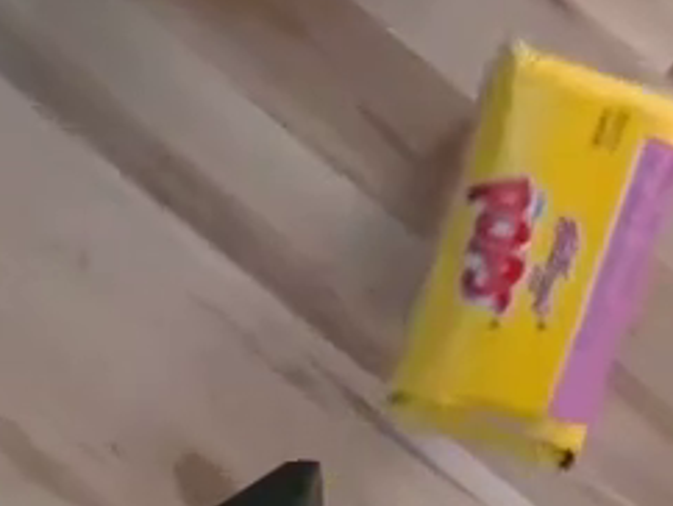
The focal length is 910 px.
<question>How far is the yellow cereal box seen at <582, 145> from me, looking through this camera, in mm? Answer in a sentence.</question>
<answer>The camera is separated from the yellow cereal box seen at <582, 145> by 161 mm.</answer>
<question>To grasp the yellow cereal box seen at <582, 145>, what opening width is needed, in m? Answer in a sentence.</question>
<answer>The width across the yellow cereal box seen at <582, 145> works out to 0.038 m.</answer>
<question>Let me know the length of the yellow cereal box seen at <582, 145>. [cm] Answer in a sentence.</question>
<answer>The object referred to as the yellow cereal box seen at <582, 145> is roughly 7.0 cm long.</answer>
